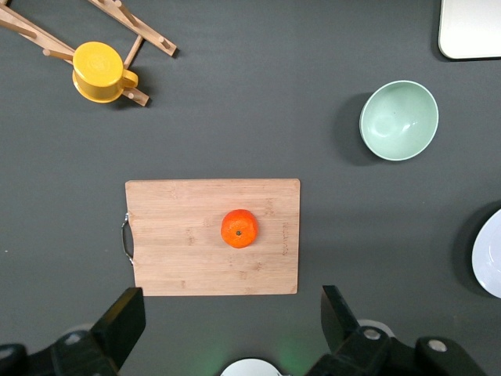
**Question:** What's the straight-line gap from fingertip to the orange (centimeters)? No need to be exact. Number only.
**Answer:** 37

